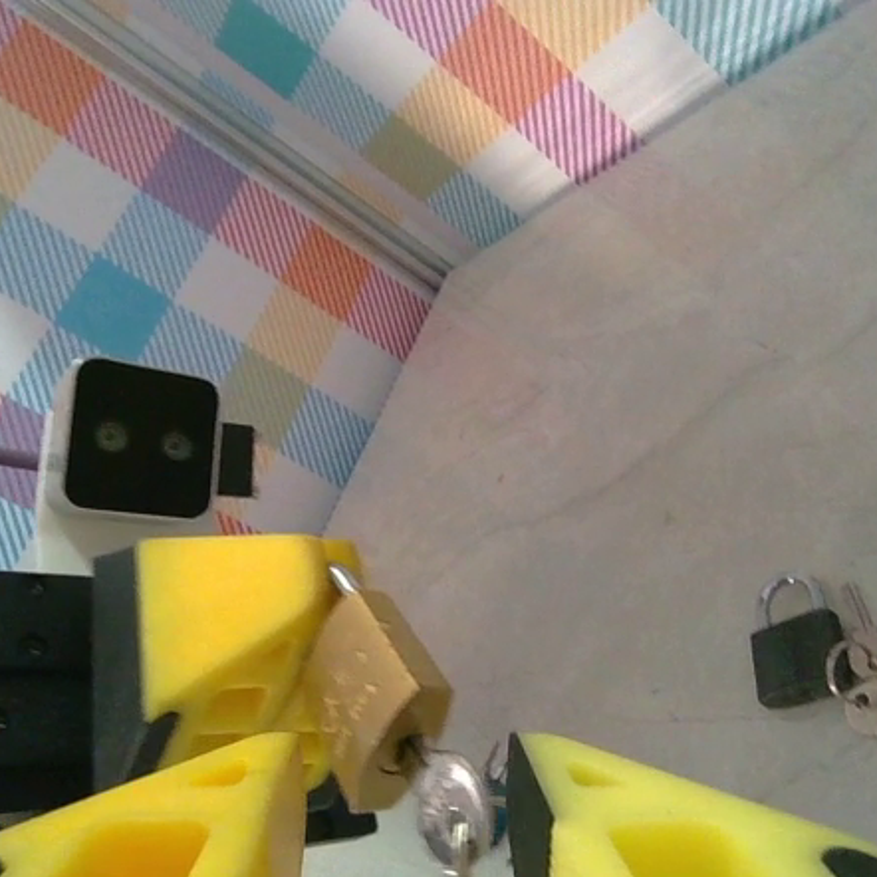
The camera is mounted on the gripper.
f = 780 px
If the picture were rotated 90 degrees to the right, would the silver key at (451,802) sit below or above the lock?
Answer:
above
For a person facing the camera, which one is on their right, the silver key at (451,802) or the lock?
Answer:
the silver key
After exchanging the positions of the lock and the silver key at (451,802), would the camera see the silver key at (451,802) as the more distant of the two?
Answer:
yes
